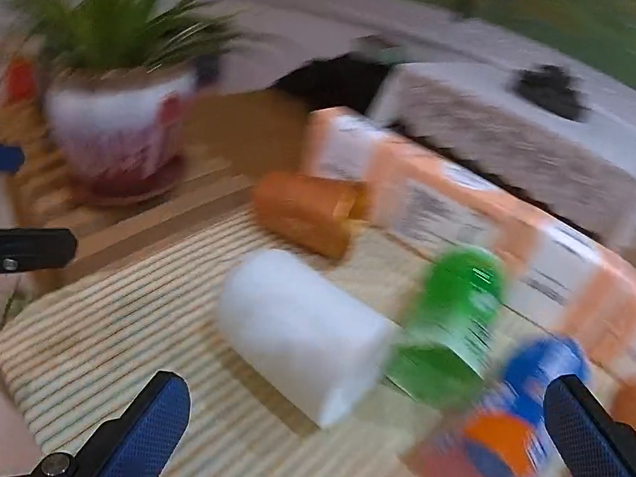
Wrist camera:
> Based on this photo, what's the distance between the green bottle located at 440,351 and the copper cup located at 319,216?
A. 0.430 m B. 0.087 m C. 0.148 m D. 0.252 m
C
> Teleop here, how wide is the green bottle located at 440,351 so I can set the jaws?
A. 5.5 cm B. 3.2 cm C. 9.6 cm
A
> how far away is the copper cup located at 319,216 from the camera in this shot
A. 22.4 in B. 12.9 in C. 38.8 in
B
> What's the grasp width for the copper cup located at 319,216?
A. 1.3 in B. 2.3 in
B
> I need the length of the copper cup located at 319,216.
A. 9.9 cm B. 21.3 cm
A
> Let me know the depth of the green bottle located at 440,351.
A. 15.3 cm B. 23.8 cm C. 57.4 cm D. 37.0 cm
B
